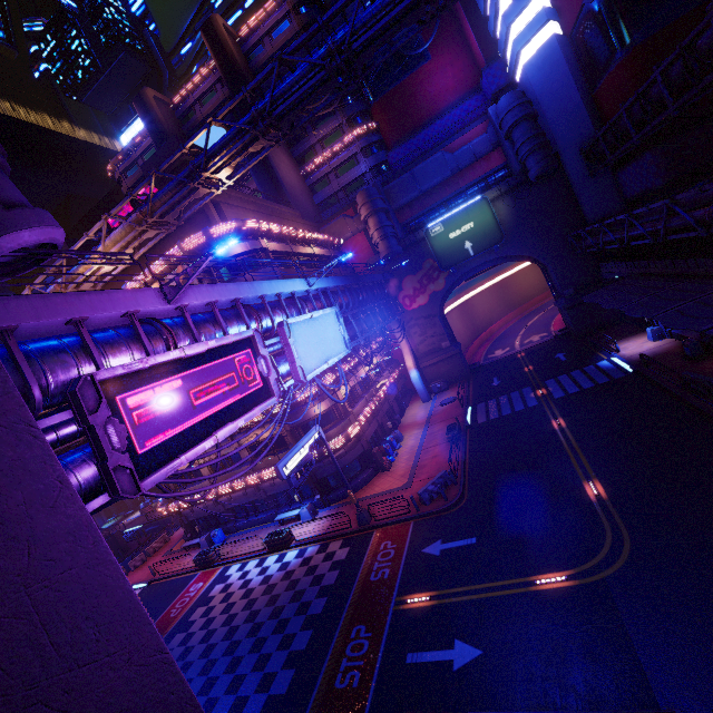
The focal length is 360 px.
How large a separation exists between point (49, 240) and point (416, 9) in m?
18.5

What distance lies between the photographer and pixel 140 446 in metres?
8.93

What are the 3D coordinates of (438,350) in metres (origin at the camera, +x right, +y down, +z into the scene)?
(10.29, -0.77, 44.78)

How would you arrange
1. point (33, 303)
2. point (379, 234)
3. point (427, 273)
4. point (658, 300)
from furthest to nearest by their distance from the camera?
point (427, 273)
point (379, 234)
point (658, 300)
point (33, 303)

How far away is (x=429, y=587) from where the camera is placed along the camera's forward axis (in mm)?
16141

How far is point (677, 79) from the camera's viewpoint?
19.2m

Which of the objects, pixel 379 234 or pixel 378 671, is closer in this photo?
pixel 378 671

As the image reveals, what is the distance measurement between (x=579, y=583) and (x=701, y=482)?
693 cm

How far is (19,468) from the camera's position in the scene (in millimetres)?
5891

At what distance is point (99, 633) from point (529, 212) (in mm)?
44571

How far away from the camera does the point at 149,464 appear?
9.04 metres

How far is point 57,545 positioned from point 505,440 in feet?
82.8

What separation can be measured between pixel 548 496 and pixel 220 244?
18.9 meters

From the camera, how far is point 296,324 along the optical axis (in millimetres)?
17641

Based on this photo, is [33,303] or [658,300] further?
[658,300]

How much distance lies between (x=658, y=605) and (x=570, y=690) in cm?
390

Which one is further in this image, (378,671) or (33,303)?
(378,671)

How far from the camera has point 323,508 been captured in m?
28.4

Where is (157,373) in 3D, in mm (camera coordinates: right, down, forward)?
(-5491, 477, 9844)

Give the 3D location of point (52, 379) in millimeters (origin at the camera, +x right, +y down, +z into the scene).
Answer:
(-6972, 525, 8188)

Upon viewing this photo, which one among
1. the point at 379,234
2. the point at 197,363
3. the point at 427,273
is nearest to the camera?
the point at 197,363

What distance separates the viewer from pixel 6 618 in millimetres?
5117

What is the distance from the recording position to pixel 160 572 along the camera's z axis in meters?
31.8
